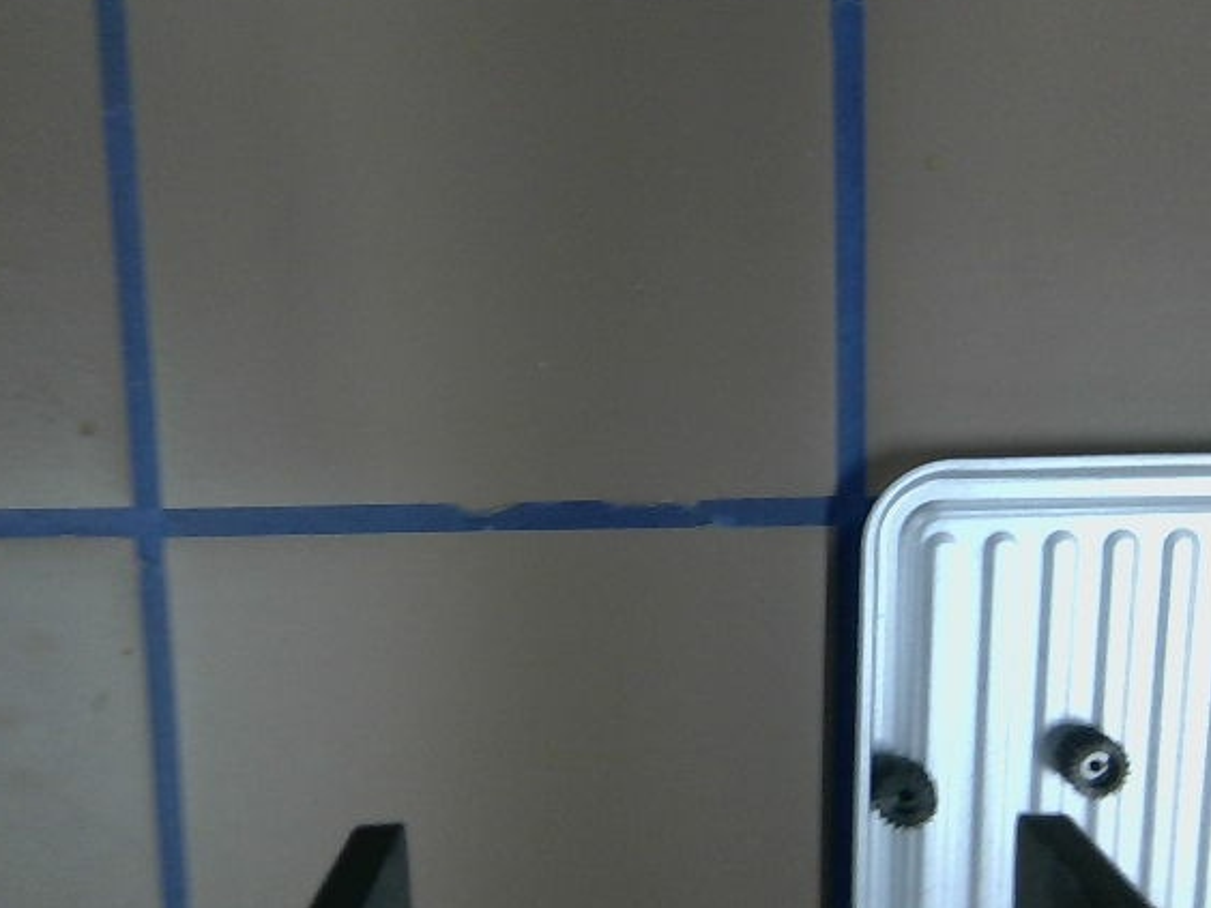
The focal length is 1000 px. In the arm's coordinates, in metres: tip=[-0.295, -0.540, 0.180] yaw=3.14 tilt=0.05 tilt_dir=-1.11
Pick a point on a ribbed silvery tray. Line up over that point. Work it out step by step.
Ribbed silvery tray: pixel (1130, 595)
Where the gripper would land: (678, 611)
Offset right in the picture ≈ 0.153 m
Offset up in the picture ≈ 0.002 m
Picture right, in the arm's axes = (cos(yaw), sin(yaw)) = (cos(3.14), sin(3.14)) = (-1.000, 0.002)
Picture up, in the arm's axes = (-sin(yaw), cos(yaw)) = (-0.002, -1.000)
Move = offset right · picture right + offset up · picture up = 0.153 · (-1.000, 0.002) + 0.002 · (-0.002, -1.000) = (-0.153, -0.002) m
Target = tip + move = (-0.295, -0.540) + (-0.153, -0.002) = (-0.448, -0.542) m
Distance to move = √((-0.153)² + (-0.002)²) = 0.153 m
Already lined up (within 0.02 m)? 0.153 ≥ 0.02, so no
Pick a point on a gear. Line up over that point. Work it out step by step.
Gear: pixel (900, 784)
Where the gripper would land: (678, 611)
Offset right in the picture ≈ 0.072 m
Offset up in the picture ≈ -0.058 m
Picture right, in the arm's axes = (cos(yaw), sin(yaw)) = (cos(3.14), sin(3.14)) = (-1.000, 0.002)
Picture up, in the arm's axes = (-sin(yaw), cos(yaw)) = (-0.002, -1.000)
Move = offset right · picture right + offset up · picture up = 0.072 · (-1.000, 0.002) + (-0.058) · (-0.002, -1.000) = (-0.072, 0.058) m
Target = tip + move = (-0.295, -0.540) + (-0.072, 0.058) = (-0.367, -0.482) m
Distance to move = √((-0.072)² + 0.058²) = 0.092 m
Already lined up (within 0.02 m)? 0.092 ≥ 0.02, so no
